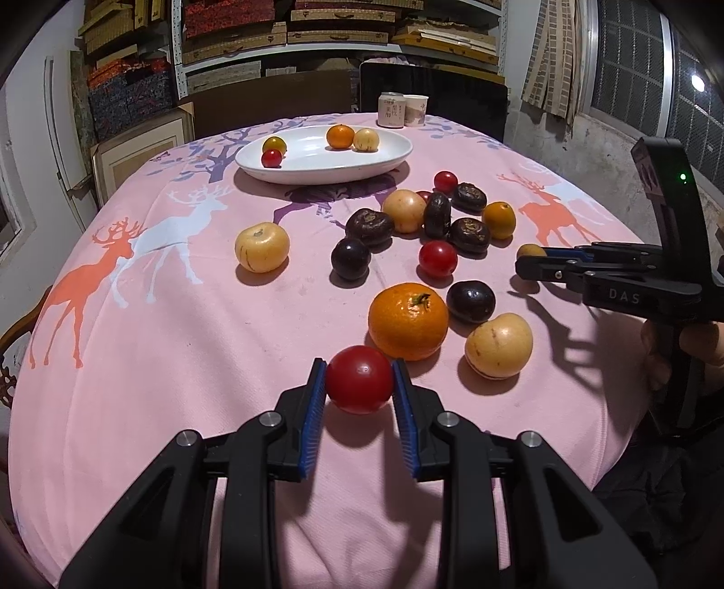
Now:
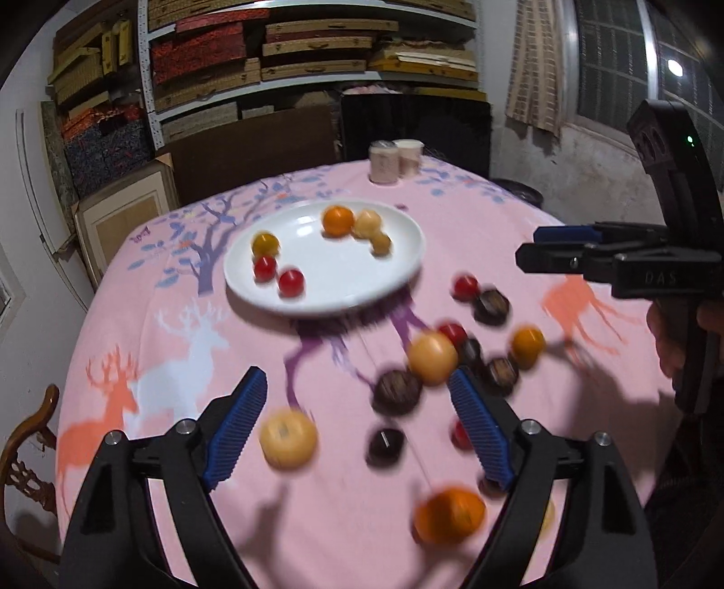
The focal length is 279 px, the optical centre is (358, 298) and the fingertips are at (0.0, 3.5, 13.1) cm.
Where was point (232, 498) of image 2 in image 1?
[193, 291]
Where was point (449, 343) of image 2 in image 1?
[420, 196]
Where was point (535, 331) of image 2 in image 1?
[504, 204]
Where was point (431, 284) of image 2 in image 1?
[416, 180]
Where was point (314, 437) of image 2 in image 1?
[285, 243]
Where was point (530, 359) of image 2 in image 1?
[502, 231]
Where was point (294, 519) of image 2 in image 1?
[246, 314]
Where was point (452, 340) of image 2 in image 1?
[424, 198]
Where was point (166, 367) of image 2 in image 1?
[168, 220]
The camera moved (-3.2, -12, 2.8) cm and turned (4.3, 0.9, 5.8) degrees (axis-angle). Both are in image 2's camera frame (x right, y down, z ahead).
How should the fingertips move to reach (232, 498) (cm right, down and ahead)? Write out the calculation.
In image 1: (193, 291)
Lens distortion: too large to triangulate
Depth ≈ 15.0 cm
Right of the camera ≈ -9.2 cm
Down from the camera ≈ 14.6 cm
Offset = (right, down, depth) − fingertips = (-9.2, 14.6, 15.0) − (0.0, 3.5, 13.1) = (-9.2, 11.1, 1.9) cm
Between the fingers? no
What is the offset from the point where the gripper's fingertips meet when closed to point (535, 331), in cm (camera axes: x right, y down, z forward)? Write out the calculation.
In image 1: (504, 204)
Lens distortion: too large to triangulate
Depth ≈ 21.8 cm
Right of the camera ≈ 16.3 cm
Down from the camera ≈ 3.0 cm
Offset = (right, down, depth) − fingertips = (16.3, 3.0, 21.8) − (0.0, 3.5, 13.1) = (16.3, -0.5, 8.7) cm
Between the fingers? no
